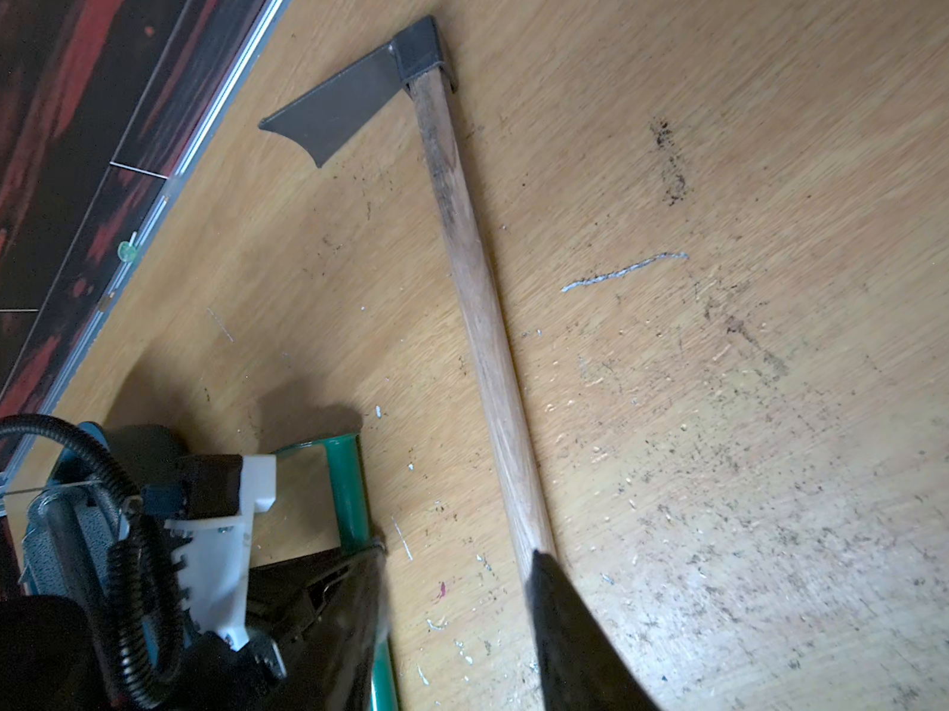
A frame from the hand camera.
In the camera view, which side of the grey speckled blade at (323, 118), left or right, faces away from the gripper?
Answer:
left
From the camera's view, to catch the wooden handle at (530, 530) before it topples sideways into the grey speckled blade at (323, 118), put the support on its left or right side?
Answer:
left
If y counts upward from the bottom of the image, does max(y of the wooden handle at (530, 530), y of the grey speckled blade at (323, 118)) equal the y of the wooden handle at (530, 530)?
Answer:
no
